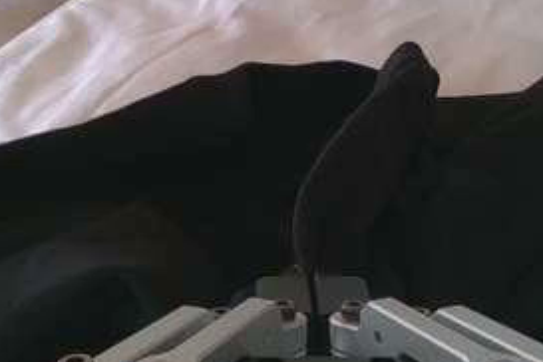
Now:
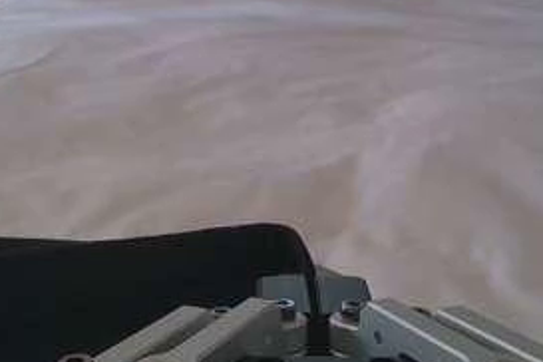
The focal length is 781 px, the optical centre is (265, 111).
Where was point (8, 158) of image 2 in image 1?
out of view
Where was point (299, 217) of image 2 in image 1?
out of view
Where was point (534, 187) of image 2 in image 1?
out of view
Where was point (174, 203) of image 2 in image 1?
out of view
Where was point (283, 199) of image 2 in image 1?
out of view
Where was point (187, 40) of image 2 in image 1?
out of view
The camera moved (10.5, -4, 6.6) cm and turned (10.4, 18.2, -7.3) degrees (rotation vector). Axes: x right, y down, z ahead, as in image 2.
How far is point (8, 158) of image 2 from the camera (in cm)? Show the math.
In image 1: out of view, so can't triangulate
Depth by eye ≈ 59.2 cm
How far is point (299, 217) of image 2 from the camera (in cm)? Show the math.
In image 1: out of view, so can't triangulate
Depth by eye ≈ 48.2 cm
